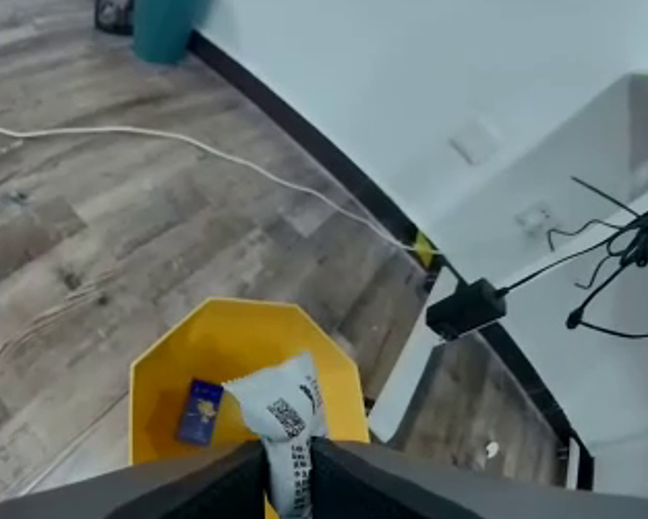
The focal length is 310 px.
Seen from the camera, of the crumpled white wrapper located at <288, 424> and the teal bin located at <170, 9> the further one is the teal bin.
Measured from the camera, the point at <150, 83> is eighty-five centimetres away.
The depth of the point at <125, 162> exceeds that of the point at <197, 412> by eighteen centimetres.
